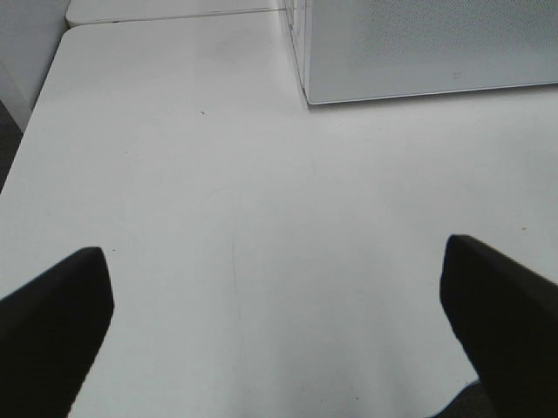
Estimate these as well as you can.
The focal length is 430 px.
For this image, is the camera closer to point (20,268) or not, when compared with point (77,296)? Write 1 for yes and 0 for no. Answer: 0
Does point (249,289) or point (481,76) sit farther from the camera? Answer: point (481,76)
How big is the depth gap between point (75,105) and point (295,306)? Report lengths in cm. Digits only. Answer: 18.2
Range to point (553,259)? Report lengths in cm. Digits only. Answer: 39.5
